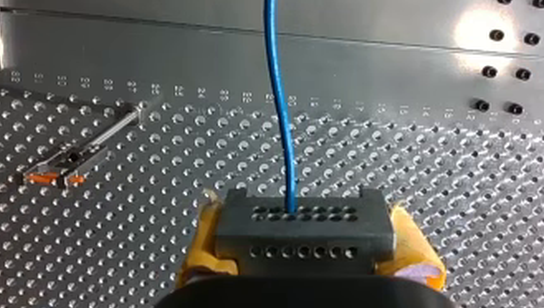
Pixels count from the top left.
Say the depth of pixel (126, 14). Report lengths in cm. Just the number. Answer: 42.2
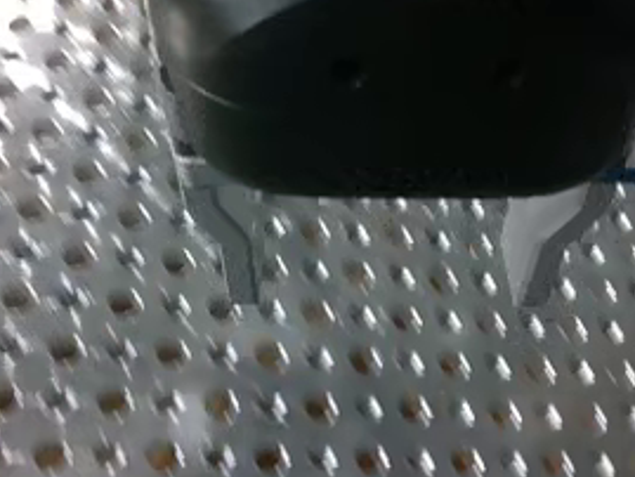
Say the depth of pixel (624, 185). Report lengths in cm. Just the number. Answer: 26.7
